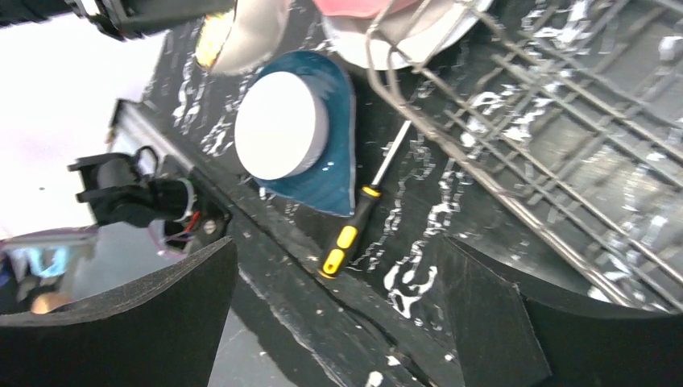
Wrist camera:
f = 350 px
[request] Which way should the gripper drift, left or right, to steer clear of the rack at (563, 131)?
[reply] Left
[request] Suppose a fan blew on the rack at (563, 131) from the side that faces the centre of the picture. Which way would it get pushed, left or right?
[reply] Right
